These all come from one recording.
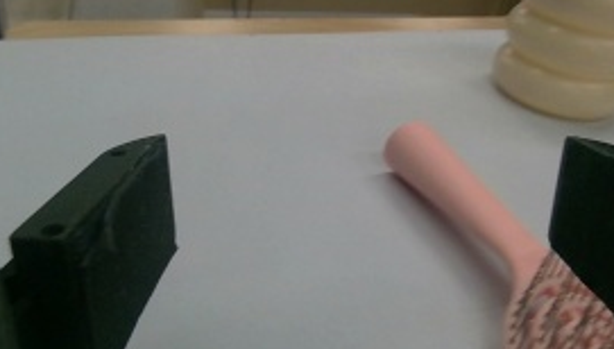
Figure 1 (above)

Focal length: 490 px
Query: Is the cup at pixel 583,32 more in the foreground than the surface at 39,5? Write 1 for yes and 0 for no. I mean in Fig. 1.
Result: 1
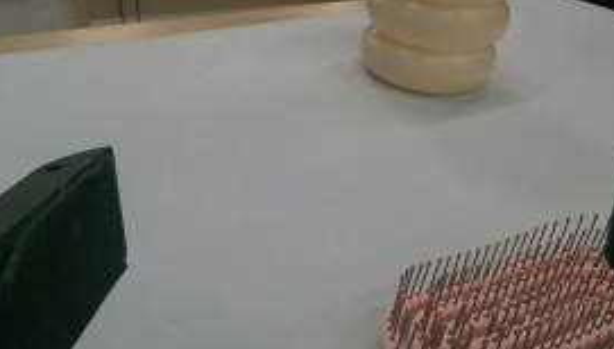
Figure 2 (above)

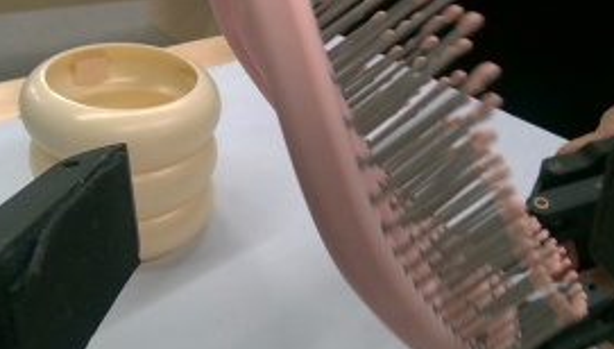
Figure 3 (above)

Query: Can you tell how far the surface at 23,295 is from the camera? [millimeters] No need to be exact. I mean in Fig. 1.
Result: 69 millimetres
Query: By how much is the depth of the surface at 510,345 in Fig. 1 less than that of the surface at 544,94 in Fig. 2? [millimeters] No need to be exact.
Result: 188 millimetres
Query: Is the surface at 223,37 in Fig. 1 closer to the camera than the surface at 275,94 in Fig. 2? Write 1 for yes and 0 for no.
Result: 0
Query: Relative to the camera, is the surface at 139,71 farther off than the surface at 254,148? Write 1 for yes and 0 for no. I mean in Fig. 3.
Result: 0
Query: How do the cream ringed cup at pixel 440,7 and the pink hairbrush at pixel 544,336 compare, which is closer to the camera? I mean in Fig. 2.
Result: The pink hairbrush
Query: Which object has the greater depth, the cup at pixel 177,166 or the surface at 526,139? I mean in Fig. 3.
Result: The surface at 526,139
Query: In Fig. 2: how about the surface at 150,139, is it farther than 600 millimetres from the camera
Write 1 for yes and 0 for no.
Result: 0
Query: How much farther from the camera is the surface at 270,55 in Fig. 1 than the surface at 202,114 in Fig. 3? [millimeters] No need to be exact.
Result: 143 millimetres
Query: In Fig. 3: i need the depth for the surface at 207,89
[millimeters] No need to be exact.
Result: 269 millimetres
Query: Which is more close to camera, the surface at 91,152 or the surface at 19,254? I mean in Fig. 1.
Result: The surface at 19,254
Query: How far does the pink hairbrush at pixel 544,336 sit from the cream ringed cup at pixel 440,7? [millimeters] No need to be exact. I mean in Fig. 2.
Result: 222 millimetres
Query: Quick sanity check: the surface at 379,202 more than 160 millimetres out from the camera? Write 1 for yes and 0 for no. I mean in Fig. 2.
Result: 1
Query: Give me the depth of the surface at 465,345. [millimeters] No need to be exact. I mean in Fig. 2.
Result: 164 millimetres
